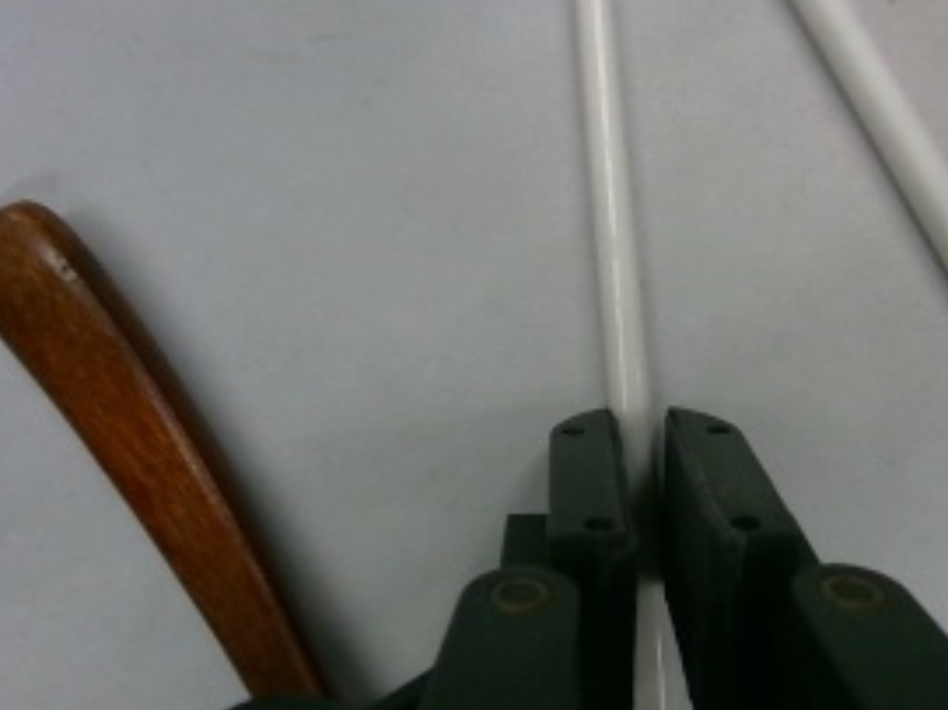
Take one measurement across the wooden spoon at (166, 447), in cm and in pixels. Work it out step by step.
Physical span ≈ 1.3 cm
Opposite edges: (114, 485), (197, 426)
Apparent span = √((197 − 114)² + (485 − 426)²) = 102 px
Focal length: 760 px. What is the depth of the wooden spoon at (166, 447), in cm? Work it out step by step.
Distance from the camera = focal length × physical span / apparent span = 760 × 1.3 / 102 = 9.7 cm
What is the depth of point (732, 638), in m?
0.07
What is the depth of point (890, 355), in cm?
11.2
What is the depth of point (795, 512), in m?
0.11
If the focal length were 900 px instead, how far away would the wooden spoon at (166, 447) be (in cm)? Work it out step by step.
Distance from the camera = focal length × physical span / apparent span = 900 × 1.3 / 102 = 11.5 cm
